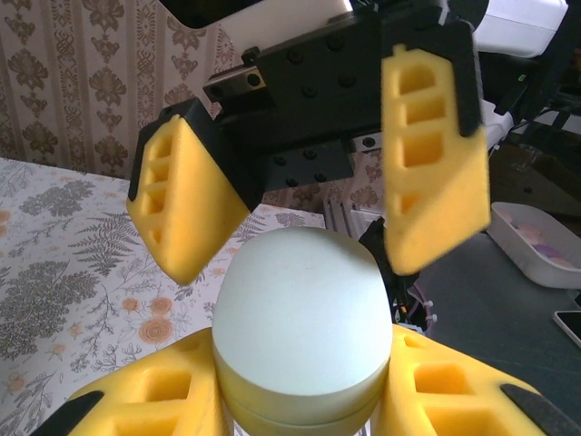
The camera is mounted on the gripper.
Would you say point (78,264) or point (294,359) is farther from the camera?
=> Point (78,264)
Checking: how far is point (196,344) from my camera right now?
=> 0.079 m
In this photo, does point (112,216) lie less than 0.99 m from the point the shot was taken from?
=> Yes
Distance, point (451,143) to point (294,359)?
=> 0.065 m
